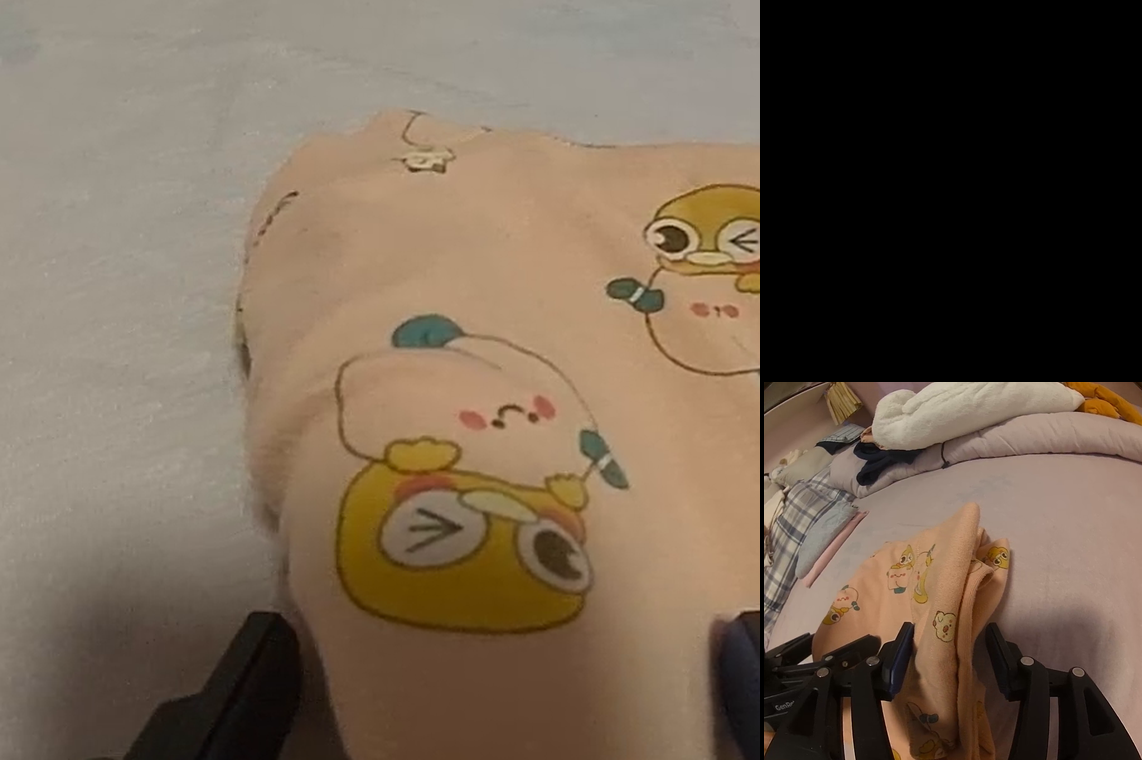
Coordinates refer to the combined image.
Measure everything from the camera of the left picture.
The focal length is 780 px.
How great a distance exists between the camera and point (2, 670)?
10.2cm

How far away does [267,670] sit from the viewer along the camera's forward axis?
95 millimetres

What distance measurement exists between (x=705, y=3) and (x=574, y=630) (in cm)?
27.2

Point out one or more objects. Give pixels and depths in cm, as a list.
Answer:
- small peach garment (643, 413): 11.6 cm

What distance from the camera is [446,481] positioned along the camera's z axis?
9.0cm

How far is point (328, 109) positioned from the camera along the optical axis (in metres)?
0.19

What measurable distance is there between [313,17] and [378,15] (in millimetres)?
20

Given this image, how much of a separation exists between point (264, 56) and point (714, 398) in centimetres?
15.2

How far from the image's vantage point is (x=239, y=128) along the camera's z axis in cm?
18.1

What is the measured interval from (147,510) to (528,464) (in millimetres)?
63

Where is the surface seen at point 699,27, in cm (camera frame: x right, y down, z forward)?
(10.9, -13.0, 24.2)

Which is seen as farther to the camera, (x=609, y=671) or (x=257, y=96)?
(x=257, y=96)

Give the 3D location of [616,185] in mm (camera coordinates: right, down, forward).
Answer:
(47, -40, 150)

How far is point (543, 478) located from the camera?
9.2cm

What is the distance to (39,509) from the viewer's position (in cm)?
11.9

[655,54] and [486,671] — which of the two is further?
[655,54]

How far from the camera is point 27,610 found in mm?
108

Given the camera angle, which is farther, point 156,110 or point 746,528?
point 156,110
